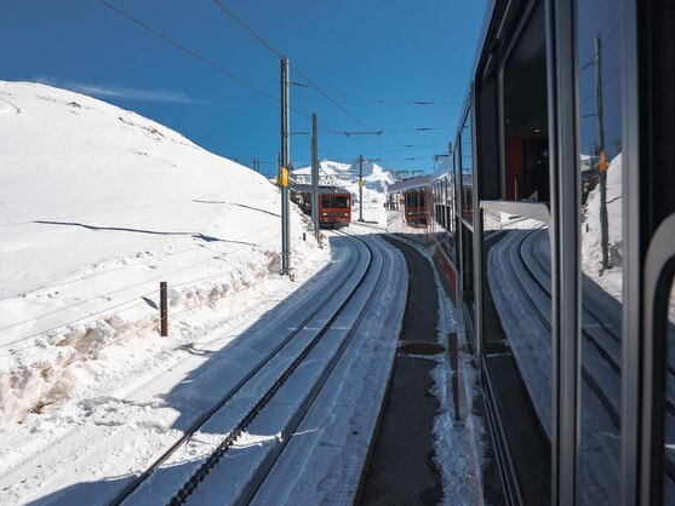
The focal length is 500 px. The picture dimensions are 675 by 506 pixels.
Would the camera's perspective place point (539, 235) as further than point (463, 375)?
No

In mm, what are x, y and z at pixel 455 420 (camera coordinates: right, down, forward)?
(1266, 1807, 5362)

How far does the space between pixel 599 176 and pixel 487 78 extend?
3.28 m

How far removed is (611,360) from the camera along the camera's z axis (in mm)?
1360

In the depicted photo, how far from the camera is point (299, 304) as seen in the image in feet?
38.5

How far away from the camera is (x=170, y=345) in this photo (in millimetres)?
8230

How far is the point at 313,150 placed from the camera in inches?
918

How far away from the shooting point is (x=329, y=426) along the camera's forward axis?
5281 millimetres

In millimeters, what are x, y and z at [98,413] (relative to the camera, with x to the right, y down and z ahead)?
(-2630, 1769, 5491)

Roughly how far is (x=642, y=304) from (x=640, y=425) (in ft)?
0.94

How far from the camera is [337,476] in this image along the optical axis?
170 inches

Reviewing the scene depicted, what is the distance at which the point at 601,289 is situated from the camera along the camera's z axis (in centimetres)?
146

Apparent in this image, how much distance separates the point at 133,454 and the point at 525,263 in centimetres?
386

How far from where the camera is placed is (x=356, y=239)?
1139 inches

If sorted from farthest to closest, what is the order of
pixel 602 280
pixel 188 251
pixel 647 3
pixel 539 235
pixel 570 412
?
pixel 188 251 → pixel 539 235 → pixel 570 412 → pixel 602 280 → pixel 647 3

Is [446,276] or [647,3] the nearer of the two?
[647,3]

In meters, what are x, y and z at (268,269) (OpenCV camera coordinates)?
(-2.14, 0.51, 15.42)

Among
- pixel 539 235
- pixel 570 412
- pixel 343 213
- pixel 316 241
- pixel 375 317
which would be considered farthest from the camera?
pixel 343 213

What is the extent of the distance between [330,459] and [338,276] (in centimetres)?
1123

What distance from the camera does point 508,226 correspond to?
346cm

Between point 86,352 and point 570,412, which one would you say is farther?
point 86,352

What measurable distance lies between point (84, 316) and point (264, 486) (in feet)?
14.4

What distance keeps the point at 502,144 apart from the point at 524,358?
2.02 metres
